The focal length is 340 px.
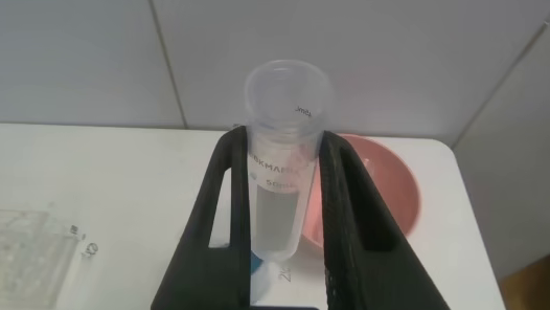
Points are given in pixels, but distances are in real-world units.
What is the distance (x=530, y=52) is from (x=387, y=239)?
41.5 centimetres

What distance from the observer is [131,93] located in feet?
1.475

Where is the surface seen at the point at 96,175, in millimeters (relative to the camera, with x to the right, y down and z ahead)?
(-246, 28, 452)

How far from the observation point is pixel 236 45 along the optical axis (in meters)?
0.384

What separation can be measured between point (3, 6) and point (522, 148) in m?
0.701

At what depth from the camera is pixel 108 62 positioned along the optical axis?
16.00 inches

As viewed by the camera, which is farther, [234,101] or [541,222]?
[541,222]

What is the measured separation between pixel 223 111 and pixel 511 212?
605mm

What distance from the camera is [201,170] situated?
460 millimetres

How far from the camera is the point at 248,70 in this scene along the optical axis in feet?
1.360

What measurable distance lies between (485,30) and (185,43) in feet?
1.061

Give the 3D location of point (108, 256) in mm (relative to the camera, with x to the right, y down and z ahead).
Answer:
(-198, 119, 388)

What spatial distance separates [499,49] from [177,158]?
412 mm

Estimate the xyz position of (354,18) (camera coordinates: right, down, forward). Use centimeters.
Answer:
(8.2, -14.1, 35.6)

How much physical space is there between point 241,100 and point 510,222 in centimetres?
63.5

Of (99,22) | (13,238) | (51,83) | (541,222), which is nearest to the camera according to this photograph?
(99,22)

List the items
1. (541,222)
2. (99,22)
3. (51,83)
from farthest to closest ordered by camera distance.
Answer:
1. (541,222)
2. (51,83)
3. (99,22)

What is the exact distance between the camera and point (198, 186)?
44.6 centimetres

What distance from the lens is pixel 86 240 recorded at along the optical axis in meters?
0.398

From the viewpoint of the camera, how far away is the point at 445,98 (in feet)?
1.472

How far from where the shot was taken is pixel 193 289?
0.070 m

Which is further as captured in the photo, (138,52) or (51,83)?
(51,83)

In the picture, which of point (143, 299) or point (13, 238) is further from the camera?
point (13, 238)
